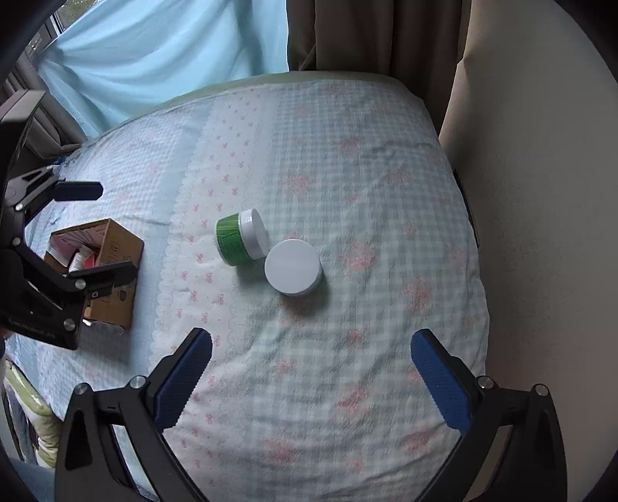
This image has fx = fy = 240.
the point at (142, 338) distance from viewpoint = 11.9 inches
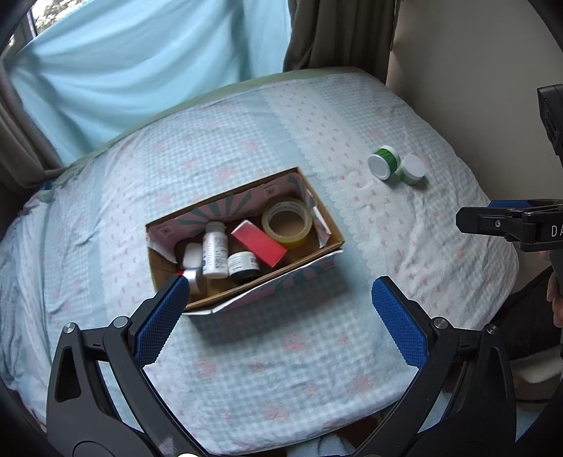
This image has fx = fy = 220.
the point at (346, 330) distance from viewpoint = 13.1 inches
